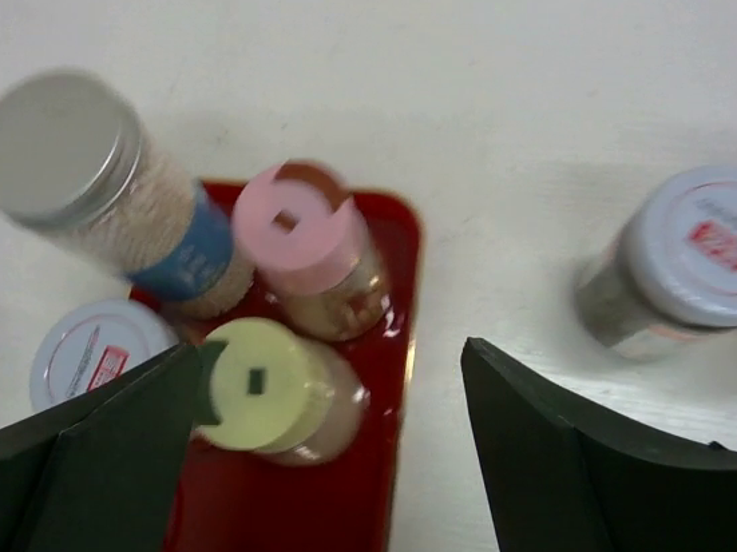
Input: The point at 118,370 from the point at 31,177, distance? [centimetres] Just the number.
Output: 8
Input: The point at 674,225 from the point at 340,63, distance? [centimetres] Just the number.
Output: 24
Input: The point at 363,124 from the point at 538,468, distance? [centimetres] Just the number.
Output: 28
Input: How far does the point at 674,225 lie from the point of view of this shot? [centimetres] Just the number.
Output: 20
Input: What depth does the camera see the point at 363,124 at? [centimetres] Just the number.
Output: 34
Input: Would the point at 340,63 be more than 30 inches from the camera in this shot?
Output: Nope.
